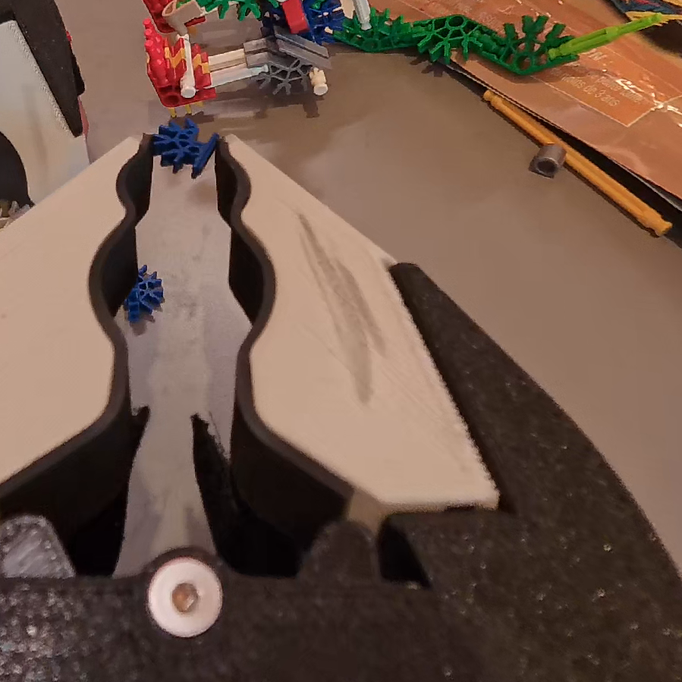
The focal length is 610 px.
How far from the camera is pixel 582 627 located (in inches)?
2.63

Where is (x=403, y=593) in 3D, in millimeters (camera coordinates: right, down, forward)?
(4, 20, 61)

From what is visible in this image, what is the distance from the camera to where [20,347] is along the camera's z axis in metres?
0.074

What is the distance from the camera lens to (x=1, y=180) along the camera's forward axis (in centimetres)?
22.5

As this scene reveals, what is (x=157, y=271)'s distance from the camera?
8.75 inches

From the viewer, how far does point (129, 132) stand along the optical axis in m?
0.252

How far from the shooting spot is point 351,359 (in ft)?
0.276

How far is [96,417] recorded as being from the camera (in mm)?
70

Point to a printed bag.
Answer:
[644, 30]

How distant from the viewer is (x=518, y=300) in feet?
0.759
